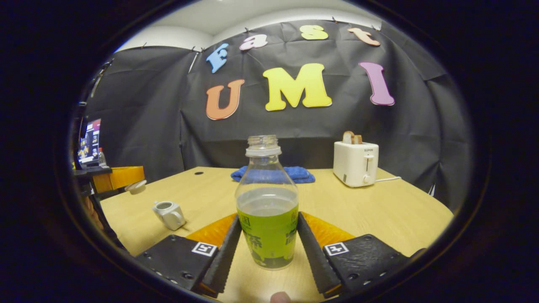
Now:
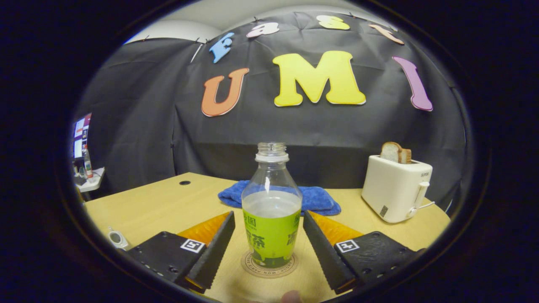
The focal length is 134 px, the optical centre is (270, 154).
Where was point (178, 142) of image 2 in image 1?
[185, 142]
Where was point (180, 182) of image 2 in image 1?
[194, 173]
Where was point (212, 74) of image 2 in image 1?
[212, 83]
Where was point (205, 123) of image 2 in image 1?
[211, 125]
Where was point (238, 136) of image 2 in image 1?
[240, 134]
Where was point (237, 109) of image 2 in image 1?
[237, 113]
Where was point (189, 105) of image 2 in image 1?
[194, 111]
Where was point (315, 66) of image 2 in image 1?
[294, 78]
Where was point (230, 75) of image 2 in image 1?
[229, 85]
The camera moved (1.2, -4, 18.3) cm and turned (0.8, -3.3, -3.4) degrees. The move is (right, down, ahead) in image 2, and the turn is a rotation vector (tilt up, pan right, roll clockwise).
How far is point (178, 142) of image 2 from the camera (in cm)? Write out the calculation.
Match in image 1: (185, 142)
Lens distortion: too large to triangulate
Depth by eye ≈ 70.0 cm
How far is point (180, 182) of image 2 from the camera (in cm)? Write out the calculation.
Match in image 1: (194, 173)
Lens distortion: too large to triangulate
Depth by eye ≈ 49.9 cm
